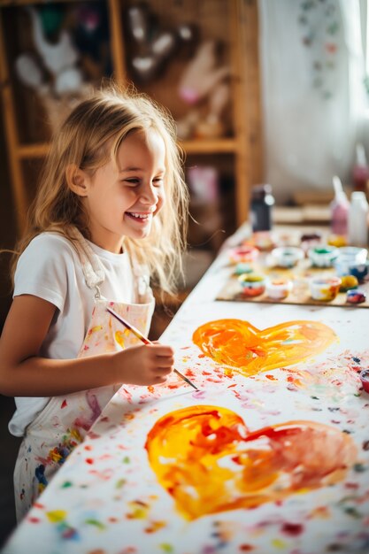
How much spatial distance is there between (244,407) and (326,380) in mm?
186

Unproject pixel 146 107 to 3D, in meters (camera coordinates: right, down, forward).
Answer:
(-0.09, -0.40, 1.29)

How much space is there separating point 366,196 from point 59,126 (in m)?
1.51

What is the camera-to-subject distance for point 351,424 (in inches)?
34.3

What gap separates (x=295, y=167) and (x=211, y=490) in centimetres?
227

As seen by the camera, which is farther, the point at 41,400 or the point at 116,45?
the point at 116,45

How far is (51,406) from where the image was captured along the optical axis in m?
1.15

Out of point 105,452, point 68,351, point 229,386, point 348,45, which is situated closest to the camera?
point 105,452

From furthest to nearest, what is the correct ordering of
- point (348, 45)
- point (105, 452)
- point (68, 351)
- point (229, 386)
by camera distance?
point (348, 45) → point (68, 351) → point (229, 386) → point (105, 452)

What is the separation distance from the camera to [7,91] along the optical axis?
302cm

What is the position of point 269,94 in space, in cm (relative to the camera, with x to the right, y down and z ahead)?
(42, -90, 272)

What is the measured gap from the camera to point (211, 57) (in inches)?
108

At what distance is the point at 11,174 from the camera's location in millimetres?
3166

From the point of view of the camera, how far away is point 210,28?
2754 mm

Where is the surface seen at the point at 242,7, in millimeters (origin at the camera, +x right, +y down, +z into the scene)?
(276, -1275, 2627)

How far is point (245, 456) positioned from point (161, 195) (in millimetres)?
684

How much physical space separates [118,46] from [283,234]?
139 centimetres

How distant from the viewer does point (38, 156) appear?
304cm

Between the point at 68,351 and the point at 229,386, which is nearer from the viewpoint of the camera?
the point at 229,386

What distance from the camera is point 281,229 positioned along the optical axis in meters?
2.22

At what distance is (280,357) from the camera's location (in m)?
1.12

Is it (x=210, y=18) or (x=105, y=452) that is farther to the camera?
(x=210, y=18)

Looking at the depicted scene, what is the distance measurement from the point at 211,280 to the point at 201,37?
5.40 feet
